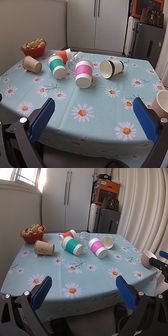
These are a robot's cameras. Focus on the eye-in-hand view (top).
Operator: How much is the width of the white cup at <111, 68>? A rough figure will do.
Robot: 67 mm
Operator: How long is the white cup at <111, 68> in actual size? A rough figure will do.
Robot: 106 mm
